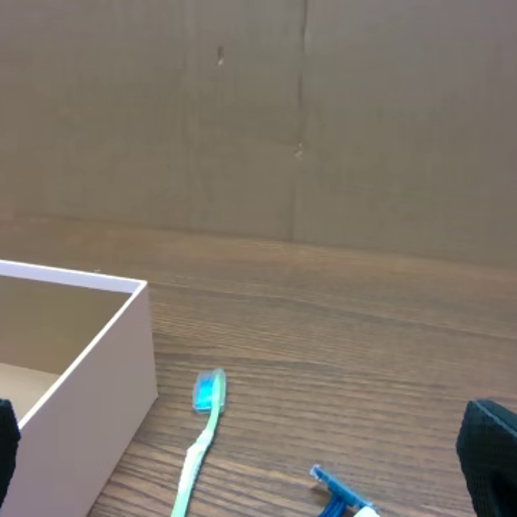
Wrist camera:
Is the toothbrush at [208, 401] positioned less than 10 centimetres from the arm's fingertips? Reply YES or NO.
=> NO.
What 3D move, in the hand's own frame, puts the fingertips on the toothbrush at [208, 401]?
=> 1.9 centimetres left / 18.0 centimetres down / 20.9 centimetres forward.
